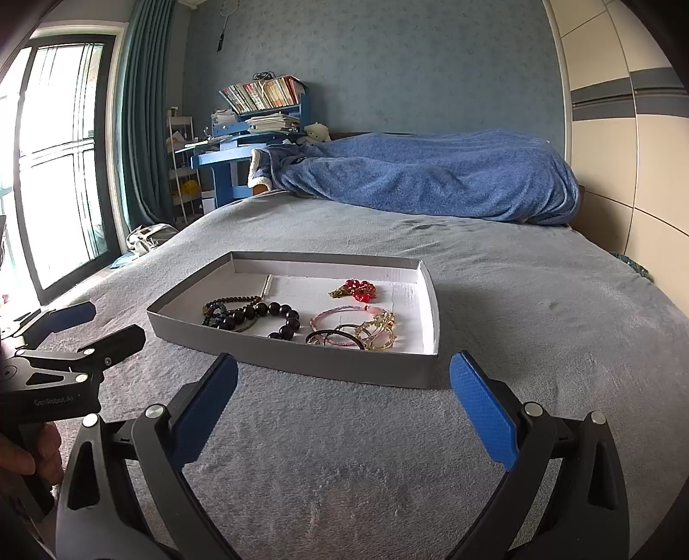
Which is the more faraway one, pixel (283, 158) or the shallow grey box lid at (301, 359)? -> pixel (283, 158)
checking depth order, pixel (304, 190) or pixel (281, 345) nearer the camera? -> pixel (281, 345)
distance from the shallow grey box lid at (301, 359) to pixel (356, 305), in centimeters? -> roughly 12.1 cm
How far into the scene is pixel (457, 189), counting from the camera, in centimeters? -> roughly 86.0 cm
